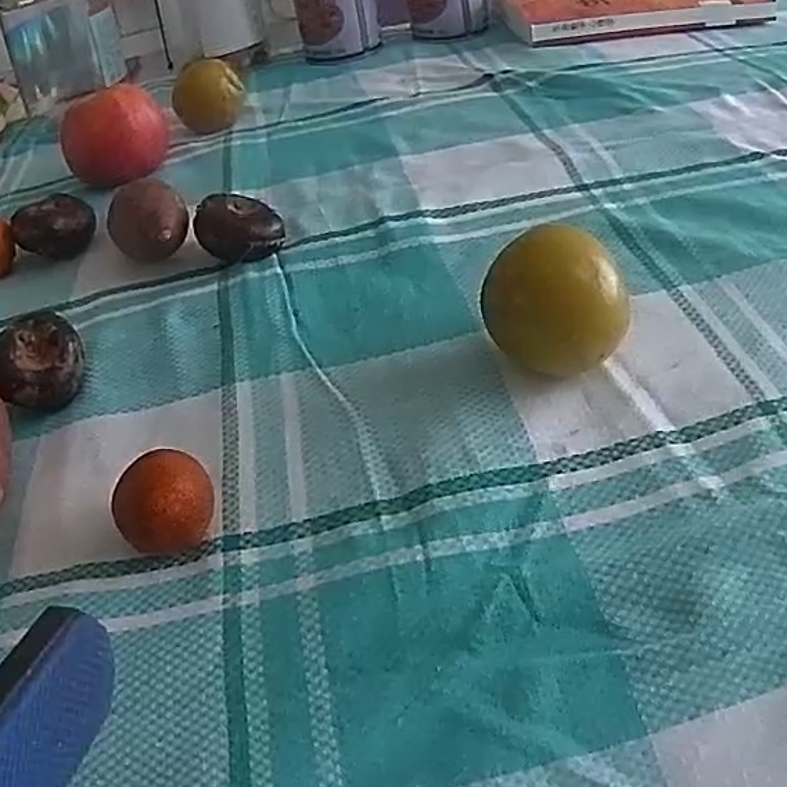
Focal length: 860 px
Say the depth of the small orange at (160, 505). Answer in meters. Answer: 0.233 meters
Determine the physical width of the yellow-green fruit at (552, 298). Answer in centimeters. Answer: 4.9 centimeters
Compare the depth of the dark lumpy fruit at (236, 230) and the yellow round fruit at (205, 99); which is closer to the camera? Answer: the dark lumpy fruit
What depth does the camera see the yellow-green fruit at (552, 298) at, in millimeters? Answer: 274 millimeters
